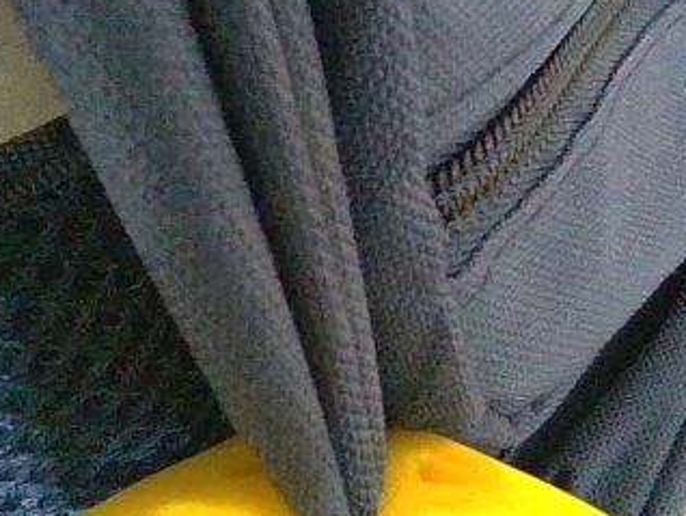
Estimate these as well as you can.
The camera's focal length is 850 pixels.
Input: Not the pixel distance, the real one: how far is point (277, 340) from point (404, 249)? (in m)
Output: Approx. 0.021 m.
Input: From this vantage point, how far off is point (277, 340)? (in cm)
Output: Approx. 6.8 cm.
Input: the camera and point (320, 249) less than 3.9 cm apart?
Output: Nope.
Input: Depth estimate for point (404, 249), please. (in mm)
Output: Approx. 83 mm.
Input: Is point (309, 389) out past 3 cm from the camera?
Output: Yep.
